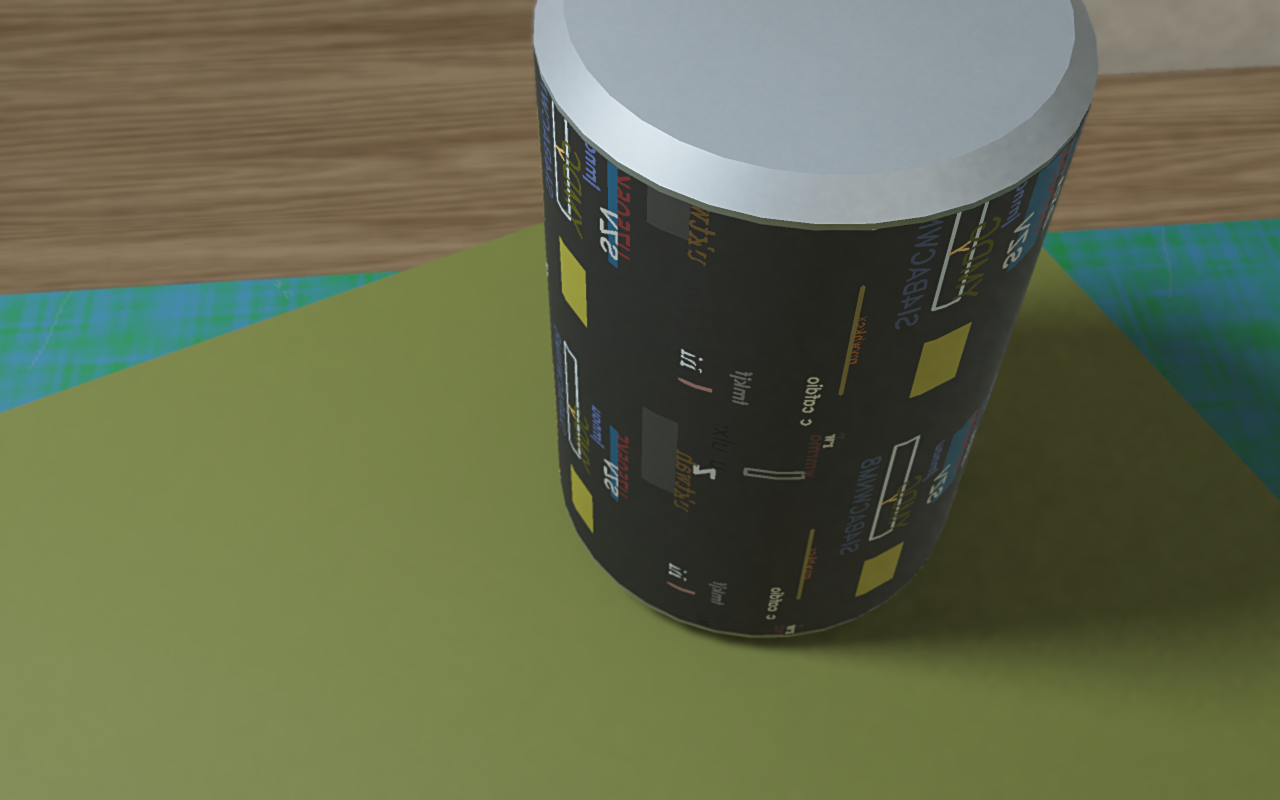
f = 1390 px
<question>From this vantage point, how far off is the can at (789,279)?
(1) 0.296 metres
(2) 0.169 metres</question>
<answer>(2) 0.169 metres</answer>
<question>Between the can at (789,279) and the point at (771,740), what's the distance?
(1) 0.676 metres
(2) 0.355 metres
(3) 0.098 metres
(4) 0.186 metres</question>
<answer>(3) 0.098 metres</answer>
<question>I need to know if the point at (771,740) is closer than 0.1 metres to the camera.
(1) Yes
(2) No</question>
<answer>(2) No</answer>
<question>For this photo, is the point at (806,59) or the point at (857,571) closer to the camera?
(1) the point at (857,571)
(2) the point at (806,59)</question>
<answer>(2) the point at (806,59)</answer>
<question>Distance from the point at (854,41) to the point at (827,42)?</question>
<answer>0.003 metres</answer>
<question>Give the 3D distance separating the point at (669,354) and the point at (806,59).
(1) 0.023 metres
(2) 0.043 metres</question>
<answer>(2) 0.043 metres</answer>
